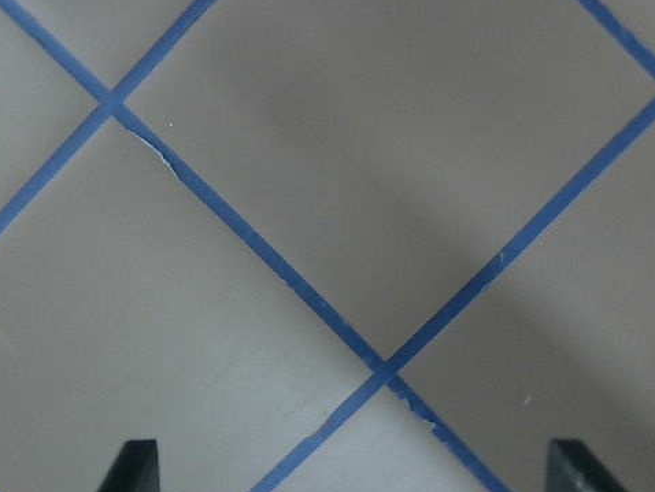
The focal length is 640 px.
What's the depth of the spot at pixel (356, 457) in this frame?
It's roughly 407 millimetres from the lens.
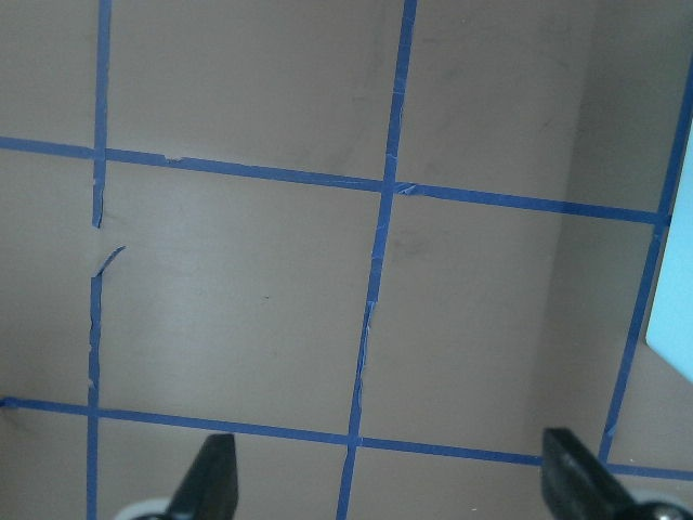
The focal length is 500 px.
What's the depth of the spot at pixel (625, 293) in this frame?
It's roughly 446 millimetres from the lens.
